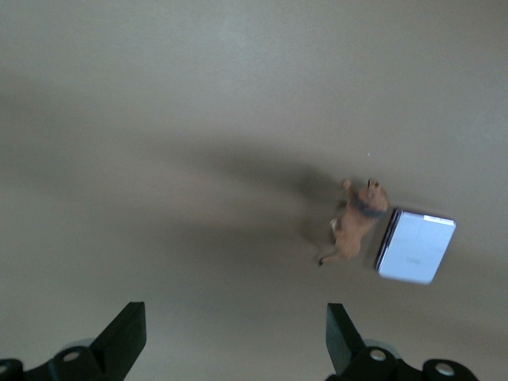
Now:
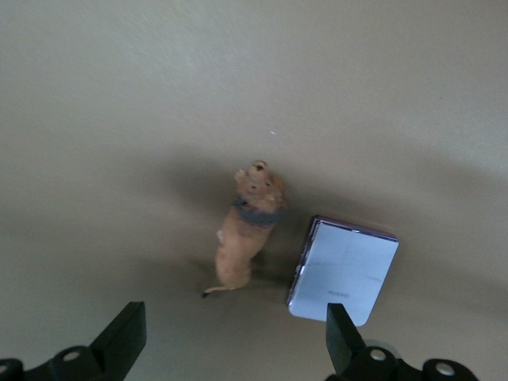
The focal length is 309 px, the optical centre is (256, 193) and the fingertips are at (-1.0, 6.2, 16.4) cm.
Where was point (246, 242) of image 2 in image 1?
[360, 228]
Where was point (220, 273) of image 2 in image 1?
[340, 248]
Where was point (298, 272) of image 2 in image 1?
[385, 246]
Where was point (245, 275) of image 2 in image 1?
[358, 250]
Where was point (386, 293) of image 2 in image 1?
[446, 260]
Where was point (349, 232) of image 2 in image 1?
[422, 218]
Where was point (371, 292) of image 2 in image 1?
[436, 259]
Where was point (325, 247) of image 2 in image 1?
[405, 228]
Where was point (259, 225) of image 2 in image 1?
[371, 217]
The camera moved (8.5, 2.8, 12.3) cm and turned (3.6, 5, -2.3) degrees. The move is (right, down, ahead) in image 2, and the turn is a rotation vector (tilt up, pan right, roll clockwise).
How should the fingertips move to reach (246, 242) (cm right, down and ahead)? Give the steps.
Same point in image 1: (360, 228)
Lens distortion: small
Corrected for the turn = (360, 228) rotated by (-3.6, -5, 2.3) degrees = (330, 250)
Parallax in x = 330 - 246 = 84 px
Pixels from centre = 330 - 256 = 74 px
Depth = (focal length * move right - pixels from centre * move ahead) / parallax = (309 * 8.5 - 74 * 12.3) / 84 = (2626.5 - 910.2) / 84 = 1716.3 / 84 = 20.4 cm
Right of the camera = (x - centre x) * depth / focal length = (246 - 256) * 20.4 / 309 = -0.7 cm
Down from the camera = (y - centre y) * depth / focal length = (242 - 193) * 20.4 / 309 = 3.2 cm
From the fingertips = (right, down, depth) - fingertips = (-0.7, 3.2, 20.4) - (-1.0, 6.2, 16.4) = (0.3, -3.0, 4.0) cm
Between the fingers? no
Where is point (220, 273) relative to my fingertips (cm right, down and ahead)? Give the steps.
Same point in image 1: (340, 248)
Lens distortion: small
Corrected for the turn = (340, 248) rotated by (-3.6, -5, 2.3) degrees = (310, 270)
Parallax in x = 310 - 220 = 90 px
Pixels from centre = 310 - 256 = 54 px
Depth = (focal length * move right - pixels from centre * move ahead) / parallax = (309 * 8.5 - 54 * 12.3) / 90 = (2626.5 - 664.2) / 90 = 1962.3 / 90 = 21.8 cm
Right of the camera = (x - centre x) * depth / focal length = (220 - 256) * 21.8 / 309 = -2.5 cm
Down from the camera = (y - centre y) * depth / focal length = (273 - 193) * 21.8 / 309 = 5.6 cm
From the fingertips = (right, down, depth) - fingertips = (-2.5, 5.6, 21.8) - (-1.0, 6.2, 16.4) = (-1.5, -0.6, 5.4) cm
Between the fingers? no
